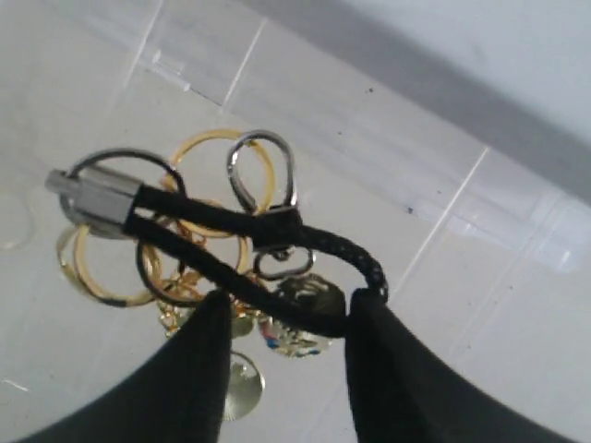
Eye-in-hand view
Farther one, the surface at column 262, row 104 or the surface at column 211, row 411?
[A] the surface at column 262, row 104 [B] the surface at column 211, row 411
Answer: [A]
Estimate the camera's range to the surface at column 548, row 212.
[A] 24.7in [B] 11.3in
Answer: [B]
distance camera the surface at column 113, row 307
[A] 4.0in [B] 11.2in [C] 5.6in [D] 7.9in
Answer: [B]
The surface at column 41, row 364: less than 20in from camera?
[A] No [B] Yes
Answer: [B]
